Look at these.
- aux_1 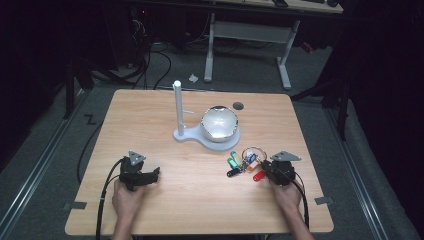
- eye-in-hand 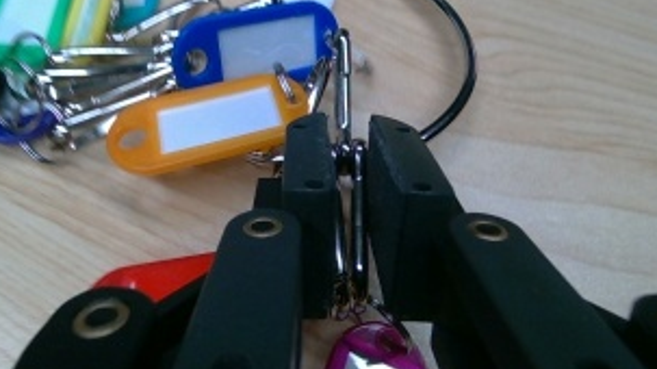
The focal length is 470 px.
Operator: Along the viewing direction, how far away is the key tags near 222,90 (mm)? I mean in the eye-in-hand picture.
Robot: It's about 124 millimeters away.
